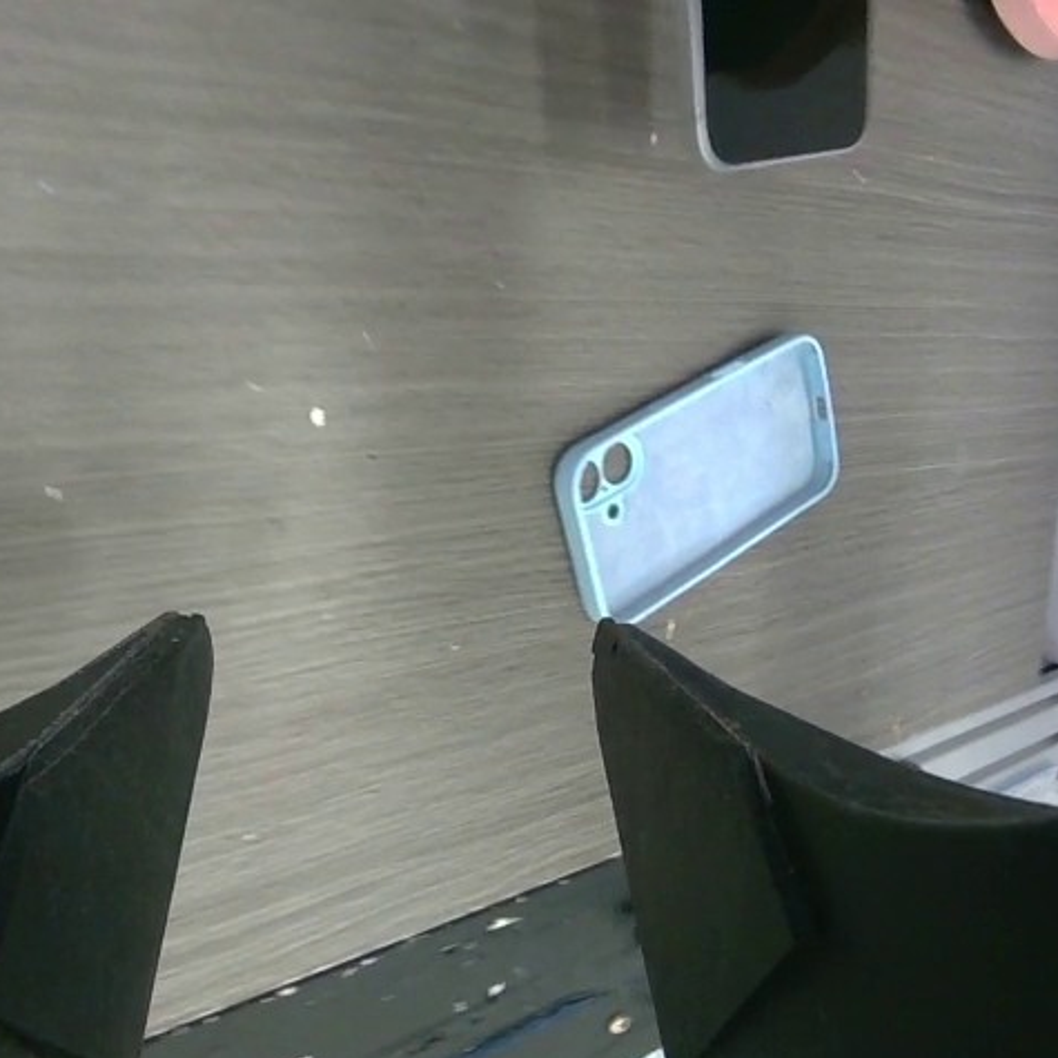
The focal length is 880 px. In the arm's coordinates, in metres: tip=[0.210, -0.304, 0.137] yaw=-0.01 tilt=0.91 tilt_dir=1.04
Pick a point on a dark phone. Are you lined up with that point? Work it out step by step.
Dark phone: at (785, 61)
Going straight down, the gripper lands at: (172, 558)
Error right in the picture ~ 0.148 m
Error up in the picture ~ 0.138 m
Picture right, in the arm's axes = (cos(yaw), sin(yaw)) = (cos(-0.01), sin(-0.01)) = (1.000, -0.010)
Picture up, in the arm's axes = (-sin(yaw), cos(yaw)) = (0.010, 1.000)
Move = error right * picture right + error up * picture up = 0.148 * (1.000, -0.010) + 0.138 * (0.010, 1.000) = (0.149, 0.137) m
Target = tip + move = (0.210, -0.304) + (0.149, 0.137) = (0.359, -0.167) m
Distance to move = sqrt(0.149**2 + 0.137**2) = 0.202 m
Lined up (within 0.02 m)? 0.202 >= 0.02, so no
